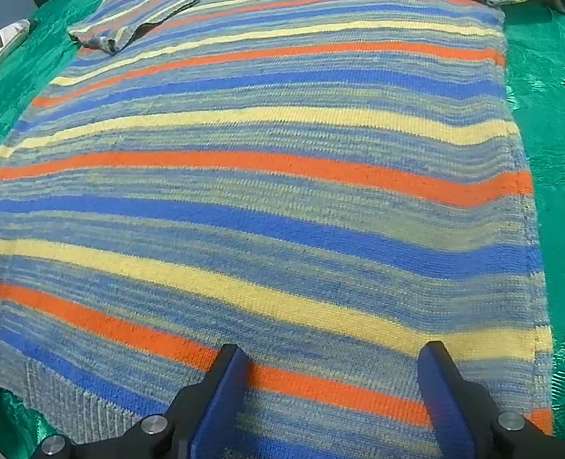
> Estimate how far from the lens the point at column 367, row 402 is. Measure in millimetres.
Approx. 91 mm
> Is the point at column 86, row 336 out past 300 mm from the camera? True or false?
False
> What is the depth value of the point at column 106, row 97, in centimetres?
Approx. 21.8 cm
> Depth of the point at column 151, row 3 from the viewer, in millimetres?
Approx. 315 mm
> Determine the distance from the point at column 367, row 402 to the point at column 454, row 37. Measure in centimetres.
Approx. 18.4 cm
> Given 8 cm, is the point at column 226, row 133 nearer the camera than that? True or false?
False
